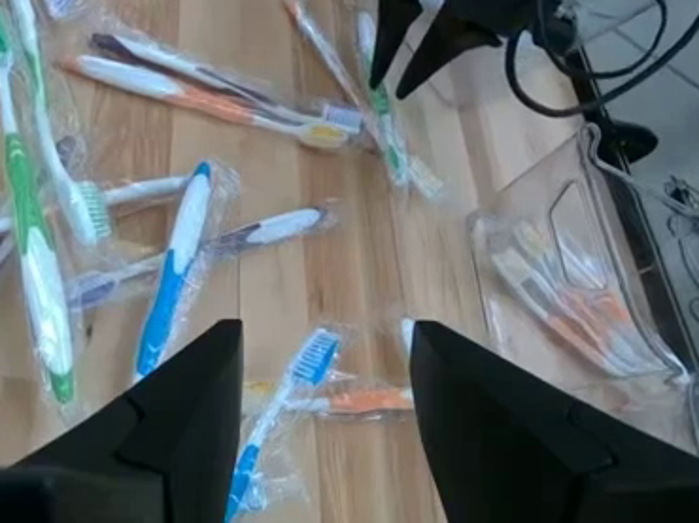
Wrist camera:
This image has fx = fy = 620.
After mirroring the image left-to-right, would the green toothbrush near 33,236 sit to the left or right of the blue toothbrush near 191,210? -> right
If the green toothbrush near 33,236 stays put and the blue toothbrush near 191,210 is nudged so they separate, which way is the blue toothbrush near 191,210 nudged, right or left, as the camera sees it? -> right
